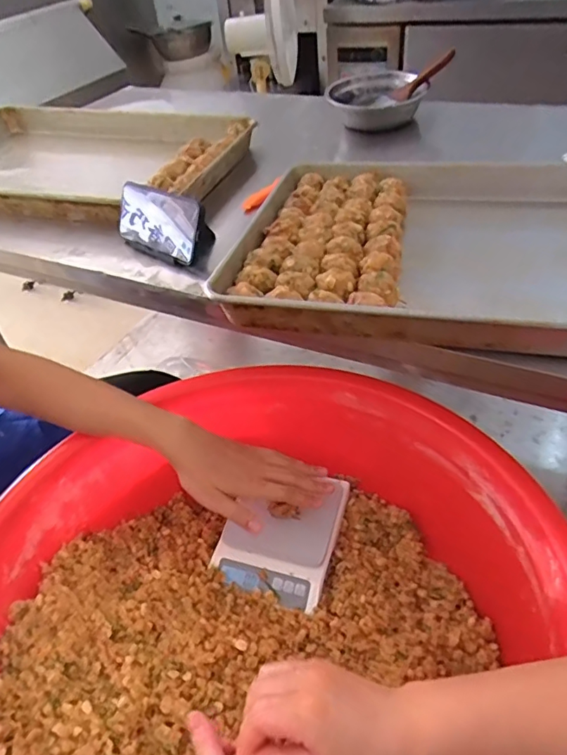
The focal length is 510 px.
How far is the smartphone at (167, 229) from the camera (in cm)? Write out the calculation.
Opposite edges: (121, 200), (205, 225)
Physical size across the view ≈ 11.7 cm
Size in pixels = sqrt((205 - 121)^2 + (225 - 200)^2) = 88 px
Depth = focal length * physical size / size in pixels = 510 * 11.7 / 88 = 67.8 cm
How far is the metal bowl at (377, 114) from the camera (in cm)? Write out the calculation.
Opposite edges: (325, 98), (429, 86)
Physical size across the view ≈ 21.4 cm
Size in pixels = sqrt((429 - 325)^2 + (98 - 86)^2) = 105 px
Depth = focal length * physical size / size in pixels = 510 * 21.4 / 105 = 103.9 cm
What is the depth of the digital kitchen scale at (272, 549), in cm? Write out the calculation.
Opposite edges: (333, 479), (296, 609)
Physical size across the view ≈ 18.2 cm
Size in pixels = sqrt((333 - 296)^2 + (609 - 479)^2) = 135 px
Depth = focal length * physical size / size in pixels = 510 * 18.2 / 135 = 68.8 cm
